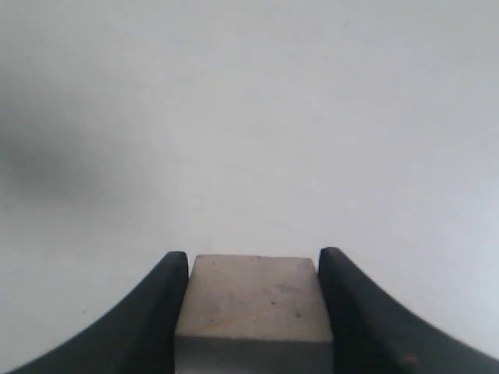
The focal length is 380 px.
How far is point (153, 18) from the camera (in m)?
0.17
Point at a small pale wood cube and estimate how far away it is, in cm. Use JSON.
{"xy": [253, 317], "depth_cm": 8.0}
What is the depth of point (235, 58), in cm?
17.4
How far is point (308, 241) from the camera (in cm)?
19.6
